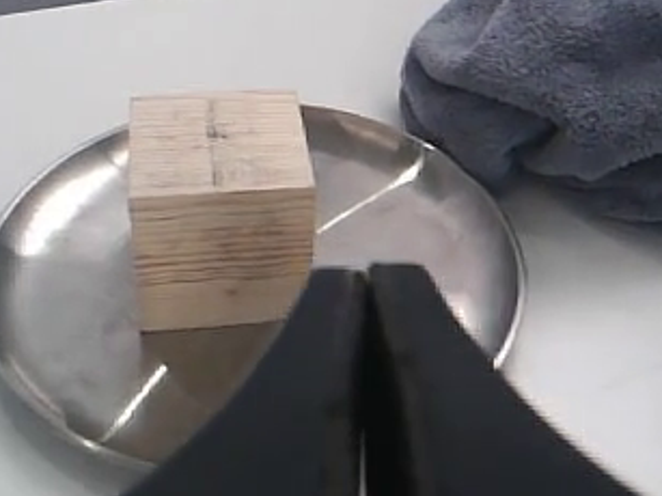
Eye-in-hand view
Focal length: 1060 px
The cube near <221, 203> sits 0.46 metres from the camera.
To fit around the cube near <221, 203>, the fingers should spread 0.08 metres.
